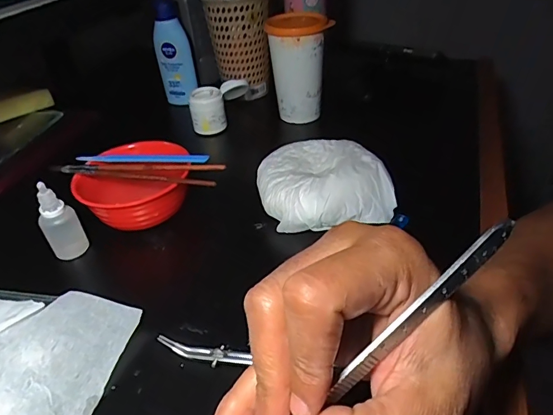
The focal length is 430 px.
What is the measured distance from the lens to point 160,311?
390 mm

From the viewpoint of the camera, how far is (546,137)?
39.47 inches

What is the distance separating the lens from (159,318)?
387 millimetres

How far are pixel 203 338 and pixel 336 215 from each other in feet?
0.513

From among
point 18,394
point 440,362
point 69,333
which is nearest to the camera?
point 440,362

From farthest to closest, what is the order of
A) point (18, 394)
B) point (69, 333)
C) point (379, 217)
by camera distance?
point (379, 217) > point (69, 333) > point (18, 394)

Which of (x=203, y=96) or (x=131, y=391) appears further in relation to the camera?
(x=203, y=96)

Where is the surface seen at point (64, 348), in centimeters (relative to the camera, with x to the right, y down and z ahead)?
(-14.7, 9.8, 30.4)

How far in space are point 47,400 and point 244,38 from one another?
0.480 metres

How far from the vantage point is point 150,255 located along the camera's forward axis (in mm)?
411

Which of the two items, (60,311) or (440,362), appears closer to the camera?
(440,362)

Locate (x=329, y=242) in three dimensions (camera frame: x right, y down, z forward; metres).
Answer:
(0.022, 0.014, 0.180)

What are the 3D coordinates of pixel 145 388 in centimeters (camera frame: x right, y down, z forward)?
(-8.8, 12.1, 29.4)

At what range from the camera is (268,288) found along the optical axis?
165 millimetres

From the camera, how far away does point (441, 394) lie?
15.7 cm

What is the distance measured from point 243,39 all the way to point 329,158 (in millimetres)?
257

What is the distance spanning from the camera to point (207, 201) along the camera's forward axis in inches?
17.96

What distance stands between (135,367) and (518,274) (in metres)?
0.252

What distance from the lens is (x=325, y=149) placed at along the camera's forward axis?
44.9 cm

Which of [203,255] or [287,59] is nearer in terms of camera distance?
[203,255]

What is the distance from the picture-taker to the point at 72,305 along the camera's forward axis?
0.324 metres

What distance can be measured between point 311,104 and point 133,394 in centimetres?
40.0

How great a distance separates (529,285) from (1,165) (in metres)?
0.551
